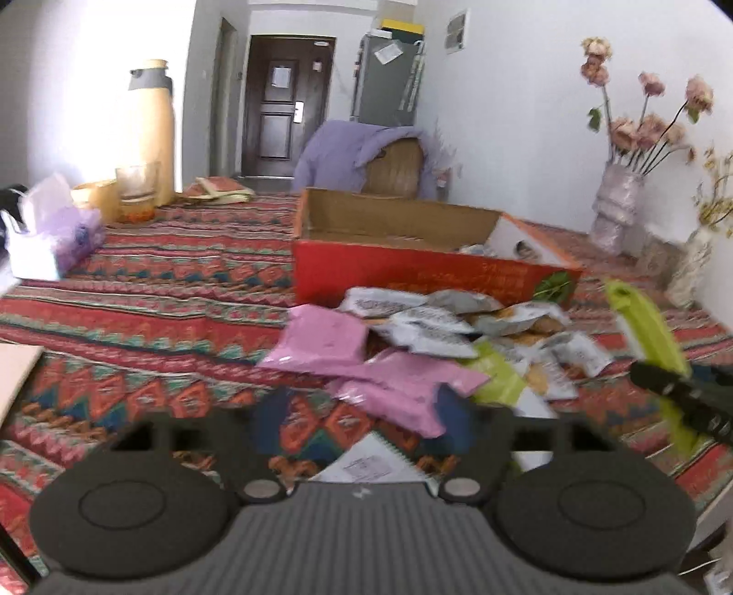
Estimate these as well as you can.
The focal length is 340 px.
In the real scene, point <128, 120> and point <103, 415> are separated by 58.2 centimetres, point to point.
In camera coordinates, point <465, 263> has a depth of 31.9 centimetres.
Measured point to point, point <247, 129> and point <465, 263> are 473.9 centimetres apart.
